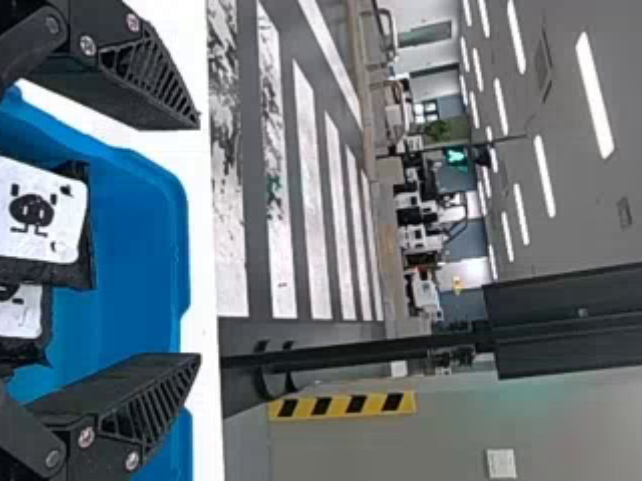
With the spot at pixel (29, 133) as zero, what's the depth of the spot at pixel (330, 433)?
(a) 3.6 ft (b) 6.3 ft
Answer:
(b) 6.3 ft
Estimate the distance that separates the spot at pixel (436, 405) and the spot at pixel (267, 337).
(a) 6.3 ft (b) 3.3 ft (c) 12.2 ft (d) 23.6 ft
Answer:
(b) 3.3 ft
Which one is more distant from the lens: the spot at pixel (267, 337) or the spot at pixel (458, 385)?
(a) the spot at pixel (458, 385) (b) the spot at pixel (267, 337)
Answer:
(b) the spot at pixel (267, 337)
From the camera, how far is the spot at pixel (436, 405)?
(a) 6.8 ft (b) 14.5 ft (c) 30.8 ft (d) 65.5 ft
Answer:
(a) 6.8 ft
